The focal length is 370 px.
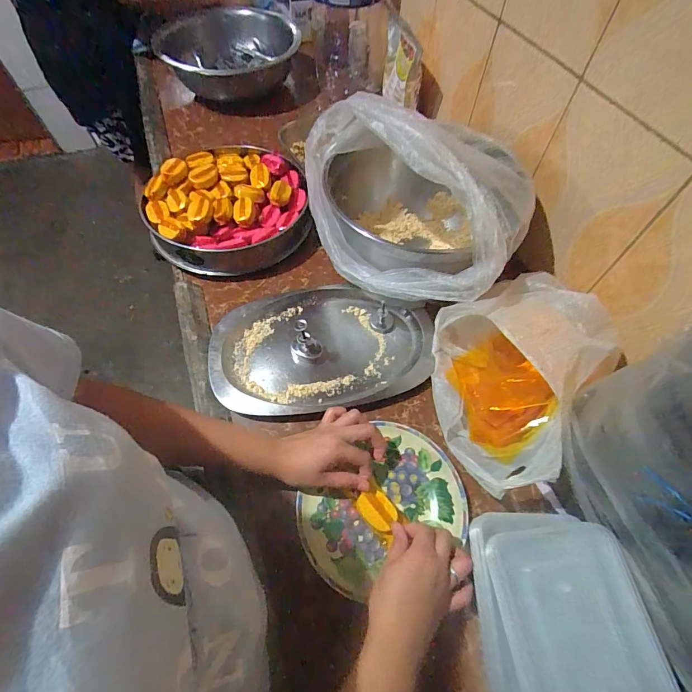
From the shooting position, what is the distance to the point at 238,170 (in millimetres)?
727

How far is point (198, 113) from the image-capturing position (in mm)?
951

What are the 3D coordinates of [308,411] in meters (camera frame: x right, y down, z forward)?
(-0.053, 0.093, 0.524)

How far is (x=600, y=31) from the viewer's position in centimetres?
44.6

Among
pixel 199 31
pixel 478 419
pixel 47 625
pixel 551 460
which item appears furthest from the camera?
pixel 199 31

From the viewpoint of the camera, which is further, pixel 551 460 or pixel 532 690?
pixel 551 460

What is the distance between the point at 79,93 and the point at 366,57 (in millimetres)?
904

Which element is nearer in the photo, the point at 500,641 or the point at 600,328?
the point at 500,641

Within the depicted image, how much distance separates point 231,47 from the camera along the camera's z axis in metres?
1.102

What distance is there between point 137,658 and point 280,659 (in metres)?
0.277

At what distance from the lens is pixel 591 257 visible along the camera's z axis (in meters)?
0.557

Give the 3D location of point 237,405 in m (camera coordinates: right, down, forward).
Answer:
(-0.156, 0.086, 0.531)

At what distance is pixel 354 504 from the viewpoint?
479mm

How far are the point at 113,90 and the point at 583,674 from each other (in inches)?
62.17

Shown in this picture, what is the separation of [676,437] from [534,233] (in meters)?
0.316

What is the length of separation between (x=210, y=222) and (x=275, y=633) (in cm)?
60.3

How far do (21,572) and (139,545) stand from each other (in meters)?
0.055

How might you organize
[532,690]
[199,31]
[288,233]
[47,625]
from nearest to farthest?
1. [47,625]
2. [532,690]
3. [288,233]
4. [199,31]

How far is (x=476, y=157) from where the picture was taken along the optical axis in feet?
1.819

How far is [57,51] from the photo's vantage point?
3.550 ft

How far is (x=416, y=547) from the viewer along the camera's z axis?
1.292 feet

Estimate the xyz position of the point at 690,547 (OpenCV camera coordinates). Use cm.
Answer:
(27.2, 15.9, 29.1)
